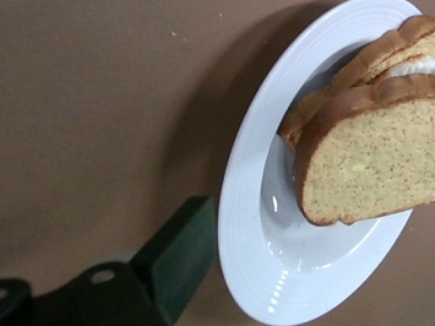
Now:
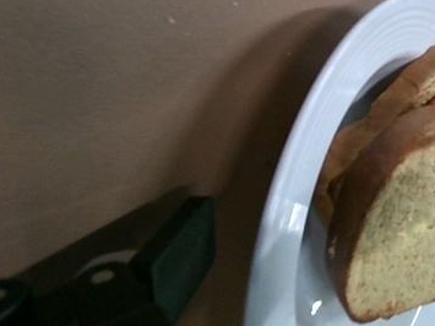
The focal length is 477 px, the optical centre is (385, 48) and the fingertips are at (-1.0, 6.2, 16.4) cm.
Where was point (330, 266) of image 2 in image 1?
[294, 187]
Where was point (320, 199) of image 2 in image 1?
[287, 143]
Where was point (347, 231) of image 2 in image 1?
[299, 167]
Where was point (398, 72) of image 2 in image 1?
[358, 51]
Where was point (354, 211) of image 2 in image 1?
[304, 155]
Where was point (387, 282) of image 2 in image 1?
[335, 201]
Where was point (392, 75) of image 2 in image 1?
[353, 53]
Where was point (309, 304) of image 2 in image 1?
[285, 207]
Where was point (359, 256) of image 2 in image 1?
[309, 184]
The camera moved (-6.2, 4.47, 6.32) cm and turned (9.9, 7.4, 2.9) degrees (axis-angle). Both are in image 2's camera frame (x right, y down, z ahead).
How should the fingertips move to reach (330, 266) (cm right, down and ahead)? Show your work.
Same point in image 1: (294, 187)
Lens distortion: small
With the camera's turn undone = (294, 187) rotated by (-9.9, -7.4, -2.9) degrees = (229, 296)
Shift in x = 229 - 330 = -101 px
Pixels from centre = 229 - 385 = -156 px
Depth = (focal length * move right - pixels from centre * move ahead) / shift = (477 * (-6.2) - (-156) * 6.32) / (-101) = (-2957.4 - (-985.92)) / (-101) = -1971.48 / (-101) = 19.5 cm
Right of the camera = (x - centre x) * depth / focal length = (330 - 385) * 19.5 / 477 = -2.2 cm
Down from the camera = (y - centre y) * depth / focal length = (266 - 48) * 19.5 / 477 = 8.9 cm
Offset = (right, down, depth) - fingertips = (-2.2, 8.9, 19.5) - (-1.0, 6.2, 16.4) = (-1.2, 2.7, 3.1) cm
Between the fingers? no
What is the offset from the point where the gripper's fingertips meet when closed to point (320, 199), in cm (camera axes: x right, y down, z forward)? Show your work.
Same point in image 1: (287, 143)
Lens distortion: small
With the camera's turn undone = (287, 143) rotated by (-9.9, -7.4, -2.9) degrees = (221, 245)
Shift in x = 221 - 320 = -99 px
Pixels from centre = 221 - 385 = -164 px
Depth = (focal length * move right - pixels from centre * move ahead) / shift = (477 * (-6.2) - (-164) * 6.32) / (-99) = (-2957.4 - (-1036.48)) / (-99) = -1920.92 / (-99) = 19.4 cm
Right of the camera = (x - centre x) * depth / focal length = (320 - 385) * 19.4 / 477 = -2.6 cm
Down from the camera = (y - centre y) * depth / focal length = (199 - 48) * 19.4 / 477 = 6.1 cm
Offset = (right, down, depth) - fingertips = (-2.6, 6.1, 19.4) - (-1.0, 6.2, 16.4) = (-1.6, -0.1, 3.0) cm
Between the fingers? no
